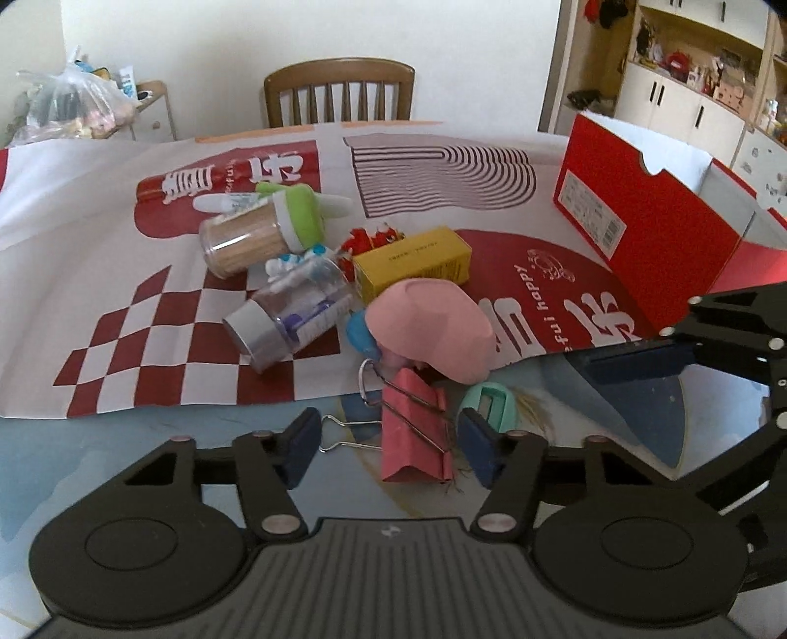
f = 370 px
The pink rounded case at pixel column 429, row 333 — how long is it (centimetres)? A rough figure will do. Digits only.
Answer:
7
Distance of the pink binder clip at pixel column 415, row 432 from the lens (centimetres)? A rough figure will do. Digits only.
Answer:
17
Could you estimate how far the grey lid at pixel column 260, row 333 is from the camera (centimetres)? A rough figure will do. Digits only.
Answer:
18
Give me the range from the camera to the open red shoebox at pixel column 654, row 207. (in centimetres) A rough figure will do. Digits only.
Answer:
23
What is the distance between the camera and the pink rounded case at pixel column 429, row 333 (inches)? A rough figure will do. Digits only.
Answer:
7
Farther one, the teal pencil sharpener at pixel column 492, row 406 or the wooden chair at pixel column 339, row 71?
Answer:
wooden chair
